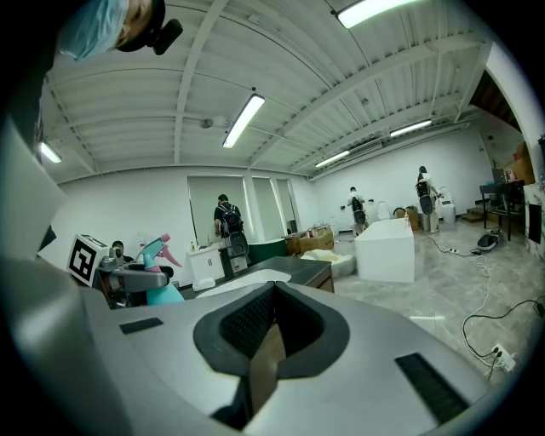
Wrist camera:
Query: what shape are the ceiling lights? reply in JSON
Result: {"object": "ceiling lights", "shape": "long thin bars"}
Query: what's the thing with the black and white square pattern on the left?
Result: It's a fiducial marker, a black and white square code on a white panel.
Query: Out of the surface at <276, 122> and the surface at <266, 233>, which one is the farther away?
Result: the surface at <266, 233>
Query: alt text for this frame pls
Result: Fisheye view from a gripper in a white-walled workshop with several people working in the background.
Query: Which is at a greater distance from the camera, the surface at <333, 170> or the surface at <193, 188>?
Result: the surface at <333, 170>
Query: Is the surface at <369, 286> in excess of 270 centimetres from the lens?
Result: no
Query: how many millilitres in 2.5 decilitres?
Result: 2.5 decilitres is 250 millilitres.
Query: Which is the more faraway one, the point at <164, 295> or the surface at <242, 110>?
Result: the surface at <242, 110>
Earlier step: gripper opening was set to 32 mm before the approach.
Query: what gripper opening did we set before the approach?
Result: 32 mm
